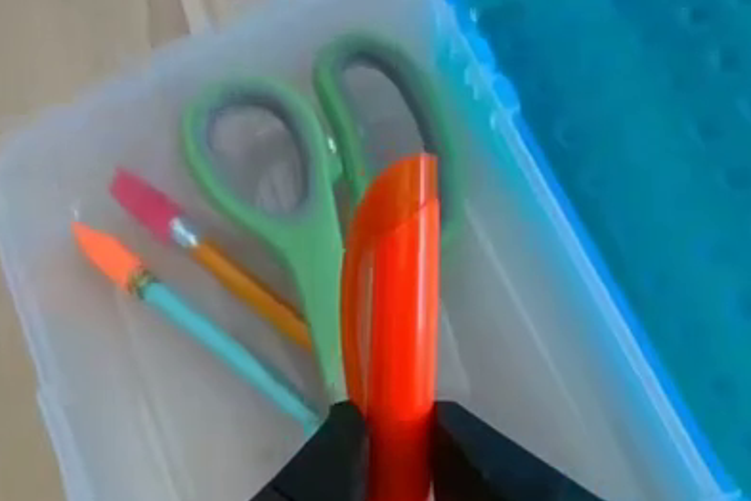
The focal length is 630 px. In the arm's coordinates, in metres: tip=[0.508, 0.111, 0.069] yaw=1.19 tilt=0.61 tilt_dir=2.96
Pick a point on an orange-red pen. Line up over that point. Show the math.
Orange-red pen: pixel (396, 266)
Going straight down, the gripper lands at: (402, 430)
Gap right in the image ≈ 0.001 m
Gap up in the image ≈ 0.023 m
Image right, in the arm's axes = (cos(yaw), sin(yaw)) = (cos(1.19), sin(1.19)) = (0.372, 0.928)
Image up, in the arm's axes = (-sin(yaw), cos(yaw)) = (-0.928, 0.372)
Move = gap right * image right + gap up * image up = 0.001 * (0.372, 0.928) + 0.023 * (-0.928, 0.372) = (-0.021, 0.009) m
Goal = tip + move = (0.508, 0.111) + (-0.021, 0.009) = (0.487, 0.120) m
Length of the move = sqrt((-0.021)^2 + 0.009^2) = 0.023 m
Already lined up (within 0.02 m)? 0.023 >= 0.02, so no
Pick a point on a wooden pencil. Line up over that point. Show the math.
Wooden pencil: pixel (249, 293)
Going straight down, the gripper lands at: (402, 430)
Gap right in the image ≈ -0.046 m
Gap up in the image ≈ 0.045 m
Image right, in the arm's axes = (cos(yaw), sin(yaw)) = (cos(1.19), sin(1.19)) = (0.372, 0.928)
Image up, in the arm's axes = (-sin(yaw), cos(yaw)) = (-0.928, 0.372)
Move = gap right * image right + gap up * image up = -0.046 * (0.372, 0.928) + 0.045 * (-0.928, 0.372) = (-0.059, -0.026) m
Goal = tip + move = (0.508, 0.111) + (-0.059, -0.026) = (0.449, 0.085) m
Length of the move = sqrt((-0.059)^2 + (-0.026)^2) = 0.064 m
Already lined up (within 0.02 m)? 0.064 >= 0.02, so no
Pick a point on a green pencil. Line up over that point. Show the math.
Green pencil: pixel (201, 331)
Going straight down, the gripper lands at: (402, 430)
Gap right in the image ≈ -0.061 m
Gap up in the image ≈ 0.035 m
Image right, in the arm's axes = (cos(yaw), sin(yaw)) = (cos(1.19), sin(1.19)) = (0.372, 0.928)
Image up, in the arm's axes = (-sin(yaw), cos(yaw)) = (-0.928, 0.372)
Move = gap right * image right + gap up * image up = -0.061 * (0.372, 0.928) + 0.035 * (-0.928, 0.372) = (-0.055, -0.044) m
Goal = tip + move = (0.508, 0.111) + (-0.055, -0.044) = (0.453, 0.067) m
Length of the move = sqrt((-0.055)^2 + (-0.044)^2) = 0.070 m
Already lined up (within 0.02 m)? 0.070 >= 0.02, so no
